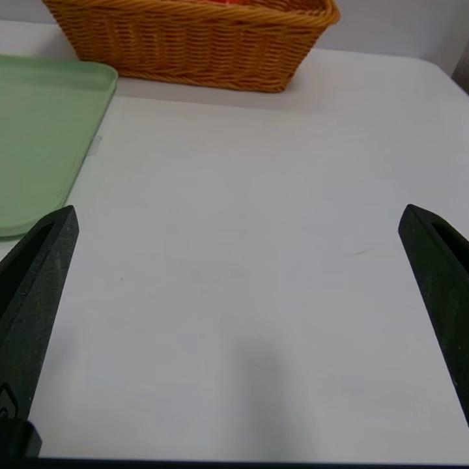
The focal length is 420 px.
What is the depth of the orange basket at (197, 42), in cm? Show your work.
Actual size ≈ 24.2 cm
Edge pixels: (72, 46), (312, 46)
Apparent size = 312 - 72 = 240 px
Depth = focal length × actual size / apparent size = 420 × 24.2 / 240 = 42.4 cm
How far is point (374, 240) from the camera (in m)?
0.290
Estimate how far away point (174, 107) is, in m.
0.411
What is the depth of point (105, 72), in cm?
43.9
